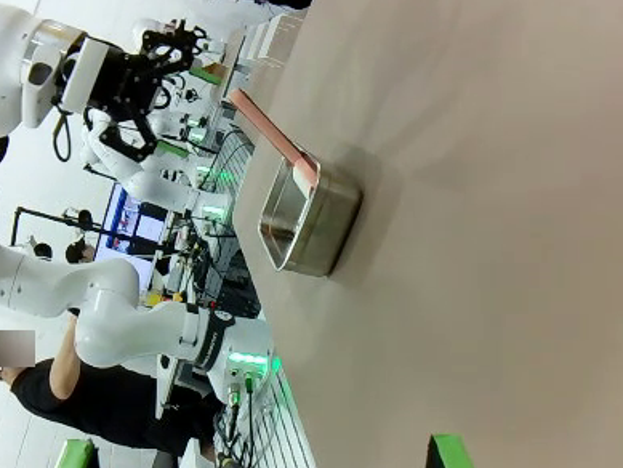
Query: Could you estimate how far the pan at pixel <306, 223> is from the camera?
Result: Roughly 59.5 cm.
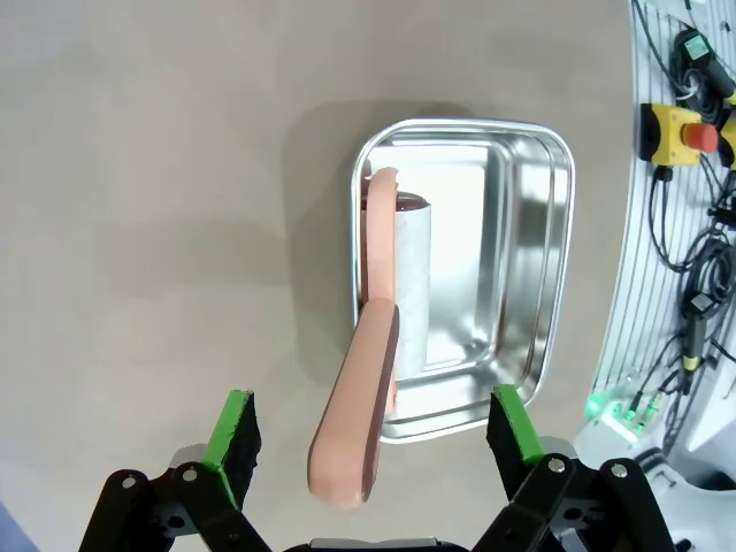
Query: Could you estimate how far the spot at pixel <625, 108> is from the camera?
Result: Roughly 26.5 cm.
